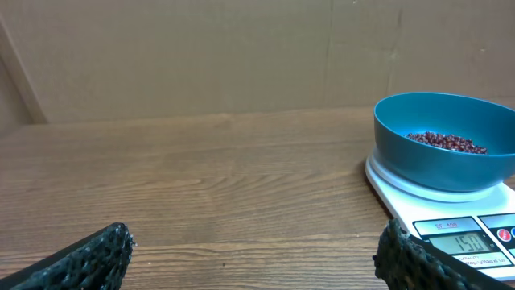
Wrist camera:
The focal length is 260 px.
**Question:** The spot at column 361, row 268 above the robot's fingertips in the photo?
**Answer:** No

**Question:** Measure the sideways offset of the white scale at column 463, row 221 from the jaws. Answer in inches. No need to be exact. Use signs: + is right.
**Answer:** +9

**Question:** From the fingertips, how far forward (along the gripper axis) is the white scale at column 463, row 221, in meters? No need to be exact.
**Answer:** 0.15

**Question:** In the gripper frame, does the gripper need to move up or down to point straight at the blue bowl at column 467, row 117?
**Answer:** down

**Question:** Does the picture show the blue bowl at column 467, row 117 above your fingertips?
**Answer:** Yes

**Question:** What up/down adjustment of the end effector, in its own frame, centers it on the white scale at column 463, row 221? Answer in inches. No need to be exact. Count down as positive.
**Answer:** +5

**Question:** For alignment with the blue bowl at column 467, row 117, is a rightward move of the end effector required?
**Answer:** Yes

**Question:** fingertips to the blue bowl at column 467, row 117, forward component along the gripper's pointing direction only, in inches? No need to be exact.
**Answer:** 11

